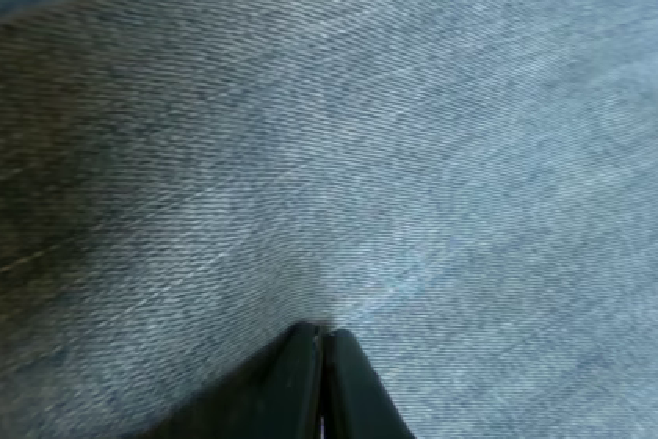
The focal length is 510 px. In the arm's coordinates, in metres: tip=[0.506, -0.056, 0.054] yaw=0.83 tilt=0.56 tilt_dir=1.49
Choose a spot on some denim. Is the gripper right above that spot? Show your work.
Denim: pixel (417, 123)
Where the gripper would land: (284, 313)
Offset right in the picture ~ 0.040 m
Offset up in the picture ~ 0.041 m
Picture right, in the arm's axes = (cos(yaw), sin(yaw)) = (cos(0.83), sin(0.83)) = (0.675, 0.738)
Picture up, in the arm's axes = (-sin(yaw), cos(yaw)) = (-0.738, 0.675)
Move = offset right * picture right + offset up * picture up = 0.040 * (0.675, 0.738) + 0.041 * (-0.738, 0.675) = (-0.003, 0.057) m
Goal = tip + move = (0.506, -0.056) + (-0.003, 0.057) = (0.503, 0.001) m
Distance to move = sqrt((-0.003)**2 + 0.057**2) = 0.057 m
Lined up (within 0.02 m)? 0.057 >= 0.02, so no
